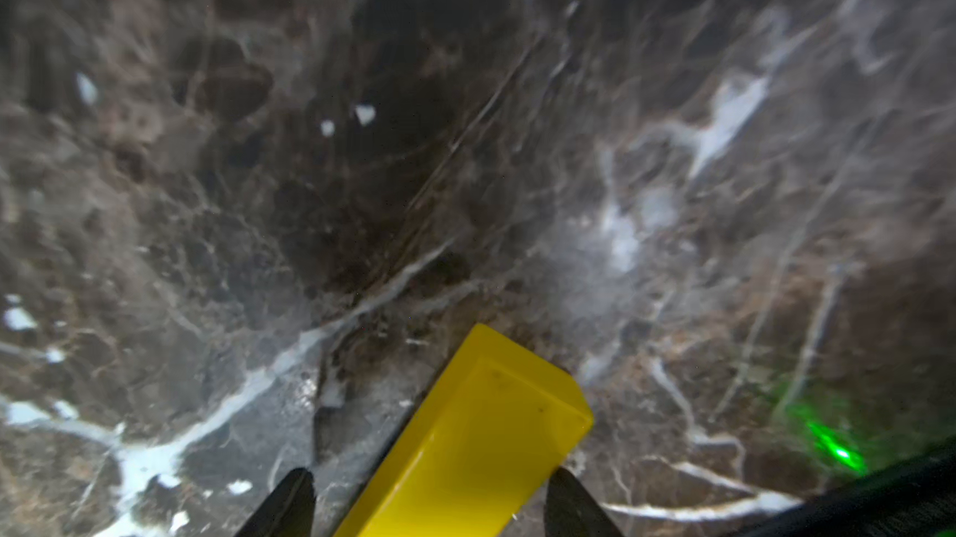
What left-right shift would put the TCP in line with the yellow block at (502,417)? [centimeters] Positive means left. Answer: -1.5
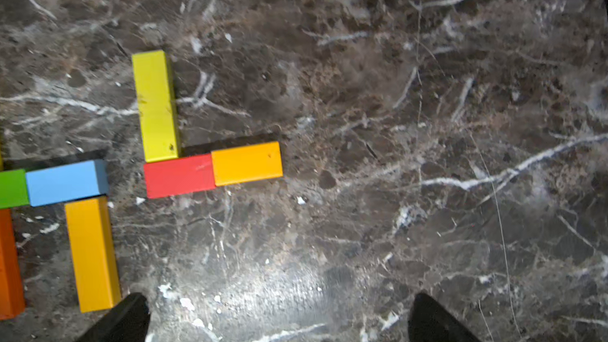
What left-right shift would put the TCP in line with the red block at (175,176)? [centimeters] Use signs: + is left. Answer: 9.0
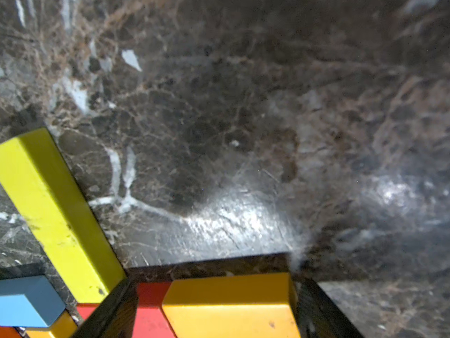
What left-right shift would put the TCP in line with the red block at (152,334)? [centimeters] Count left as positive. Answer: 3.3
